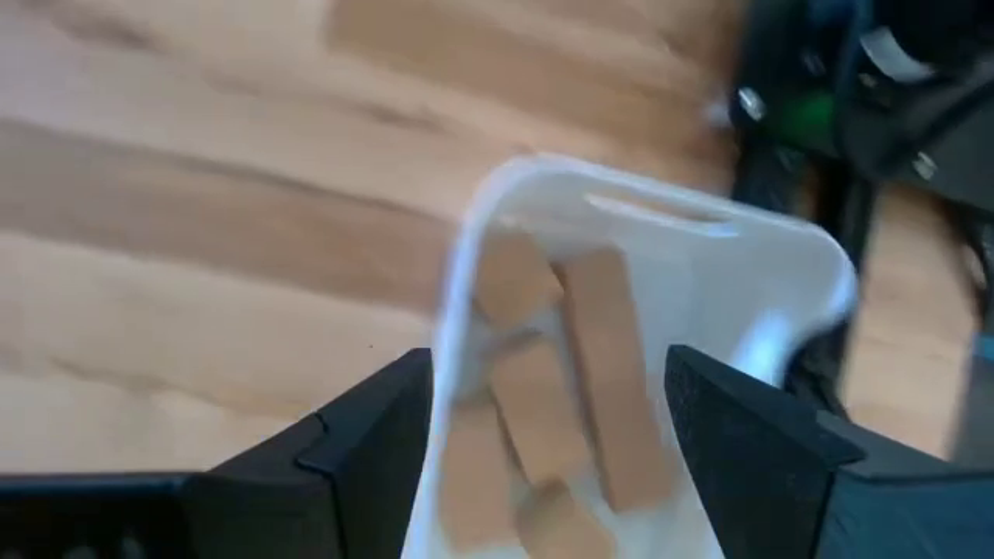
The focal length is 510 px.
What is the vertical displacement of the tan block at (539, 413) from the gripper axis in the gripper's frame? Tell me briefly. Nudge it 8.3 centimetres down.
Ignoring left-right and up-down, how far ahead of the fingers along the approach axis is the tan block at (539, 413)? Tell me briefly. About 10.0 centimetres, forward only.
